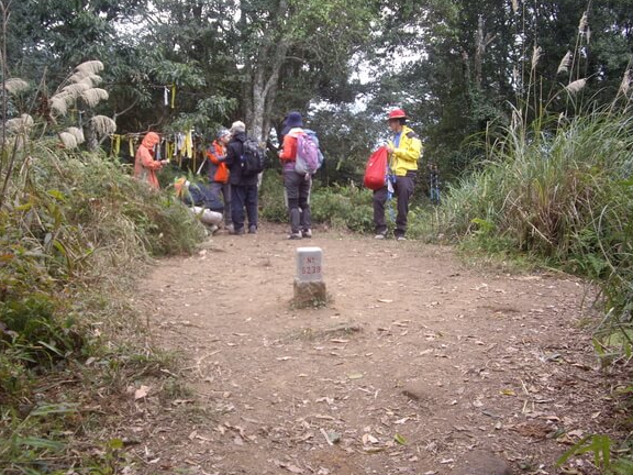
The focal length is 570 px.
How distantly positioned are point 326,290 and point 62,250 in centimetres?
195

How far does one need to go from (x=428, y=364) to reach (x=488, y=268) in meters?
2.13

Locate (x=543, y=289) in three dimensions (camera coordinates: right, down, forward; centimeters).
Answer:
(178, 41, 447)

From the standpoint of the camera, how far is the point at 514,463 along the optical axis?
2.34 meters

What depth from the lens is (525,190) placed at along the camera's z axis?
5314 mm

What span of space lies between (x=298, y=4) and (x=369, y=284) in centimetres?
896

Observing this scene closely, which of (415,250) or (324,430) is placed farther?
(415,250)

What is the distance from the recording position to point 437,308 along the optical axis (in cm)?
416

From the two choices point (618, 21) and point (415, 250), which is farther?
point (618, 21)

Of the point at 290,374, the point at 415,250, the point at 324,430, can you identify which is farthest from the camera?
the point at 415,250

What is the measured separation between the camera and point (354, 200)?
40.1 ft

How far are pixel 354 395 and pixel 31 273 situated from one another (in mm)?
1893

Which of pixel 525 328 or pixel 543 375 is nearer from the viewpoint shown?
pixel 543 375

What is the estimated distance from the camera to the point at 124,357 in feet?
9.74

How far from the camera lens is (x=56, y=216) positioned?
3623 millimetres

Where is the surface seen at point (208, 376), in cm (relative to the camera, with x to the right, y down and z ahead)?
(-60, 77, 314)

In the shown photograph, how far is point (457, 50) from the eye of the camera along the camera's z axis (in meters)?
17.6

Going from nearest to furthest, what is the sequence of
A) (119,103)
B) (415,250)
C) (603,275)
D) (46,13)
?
1. (603,275)
2. (415,250)
3. (46,13)
4. (119,103)

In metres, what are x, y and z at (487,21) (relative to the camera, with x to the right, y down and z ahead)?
(5.12, -6.47, 17.04)

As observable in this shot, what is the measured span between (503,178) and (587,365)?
303 centimetres

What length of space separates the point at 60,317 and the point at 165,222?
10.9 ft

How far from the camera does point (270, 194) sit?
13127mm

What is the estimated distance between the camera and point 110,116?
1359 centimetres
